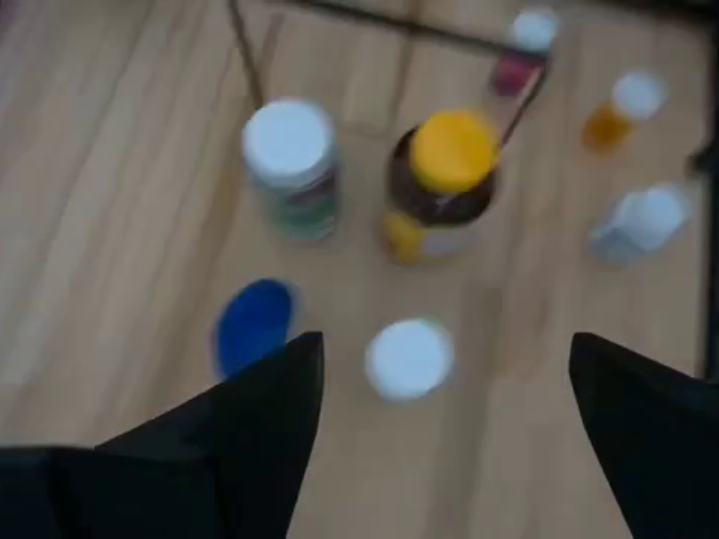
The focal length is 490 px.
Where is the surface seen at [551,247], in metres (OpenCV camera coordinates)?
(0.183, -0.021, 0.445)

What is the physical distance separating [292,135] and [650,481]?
0.26 metres

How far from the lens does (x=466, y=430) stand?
403 millimetres

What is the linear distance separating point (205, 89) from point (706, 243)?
1.679 feet

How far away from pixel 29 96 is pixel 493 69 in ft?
1.43

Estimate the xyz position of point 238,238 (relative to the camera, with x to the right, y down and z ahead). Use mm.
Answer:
(-95, -24, 397)

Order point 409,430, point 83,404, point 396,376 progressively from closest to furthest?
point 396,376 → point 409,430 → point 83,404

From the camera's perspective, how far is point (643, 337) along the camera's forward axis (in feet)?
1.40

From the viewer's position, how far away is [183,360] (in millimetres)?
412

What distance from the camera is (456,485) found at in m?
0.39

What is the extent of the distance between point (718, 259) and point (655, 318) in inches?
3.79

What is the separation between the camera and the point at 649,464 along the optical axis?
0.243 ft

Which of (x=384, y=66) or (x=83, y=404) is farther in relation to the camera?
(x=384, y=66)

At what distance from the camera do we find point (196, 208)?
0.45 metres

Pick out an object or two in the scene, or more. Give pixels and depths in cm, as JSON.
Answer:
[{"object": "blue cap", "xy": [255, 328], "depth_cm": 28.3}, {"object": "white cap", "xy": [409, 360], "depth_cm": 28.1}]

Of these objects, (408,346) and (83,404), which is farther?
(83,404)

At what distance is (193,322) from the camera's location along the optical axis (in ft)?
1.38

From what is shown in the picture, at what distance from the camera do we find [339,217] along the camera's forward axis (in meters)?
0.40
